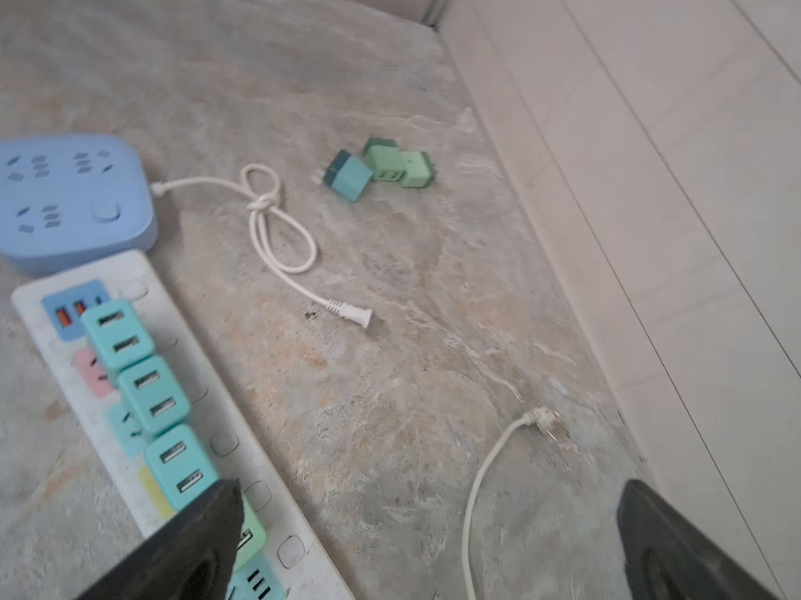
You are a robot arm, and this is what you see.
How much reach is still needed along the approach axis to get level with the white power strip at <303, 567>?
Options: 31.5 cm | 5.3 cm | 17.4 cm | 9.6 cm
9.6 cm
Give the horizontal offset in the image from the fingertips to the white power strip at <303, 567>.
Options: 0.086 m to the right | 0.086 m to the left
0.086 m to the left
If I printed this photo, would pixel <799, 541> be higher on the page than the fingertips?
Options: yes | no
no
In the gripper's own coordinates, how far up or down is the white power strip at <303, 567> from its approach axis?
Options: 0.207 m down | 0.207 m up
0.207 m down
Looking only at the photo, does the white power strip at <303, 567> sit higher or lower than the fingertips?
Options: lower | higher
lower
